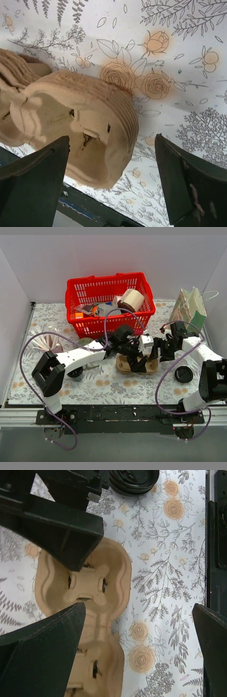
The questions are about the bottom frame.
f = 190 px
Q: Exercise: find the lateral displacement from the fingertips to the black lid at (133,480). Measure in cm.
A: That's 1.3 cm left.
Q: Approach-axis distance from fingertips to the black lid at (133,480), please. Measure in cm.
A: Approx. 23.1 cm.
